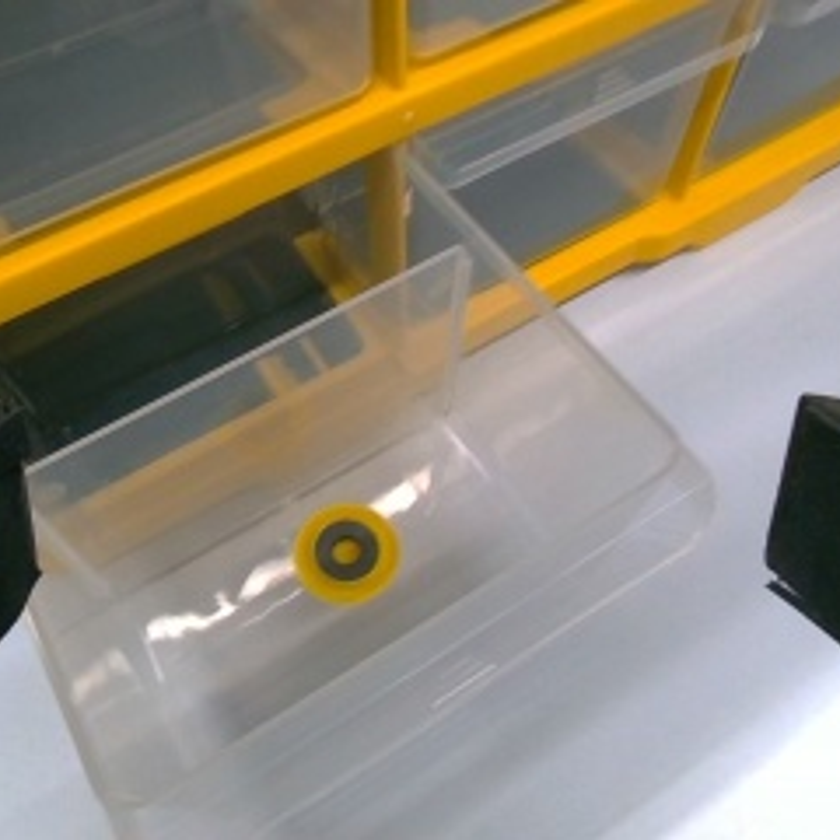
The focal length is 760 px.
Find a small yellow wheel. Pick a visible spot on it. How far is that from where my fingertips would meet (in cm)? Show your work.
Where the fingertips would meet: at (411, 470), depth ≈ 11.4 cm
Small yellow wheel: at (348, 537), depth ≈ 22.2 cm
Ahead = object depth - fingertip depth = 22.2 - 11.4 = 10.8 cm
Right of the fingertips ≈ -0.9 cm
Down from the fingertips ≈ 2.7 cm
Total distance = √(ahead² + right² + down²) = √(10.8² + (-0.9)² + 2.7²) = 11.2 cm
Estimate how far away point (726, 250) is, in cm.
29.7
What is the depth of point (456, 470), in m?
0.25
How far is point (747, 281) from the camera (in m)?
0.29
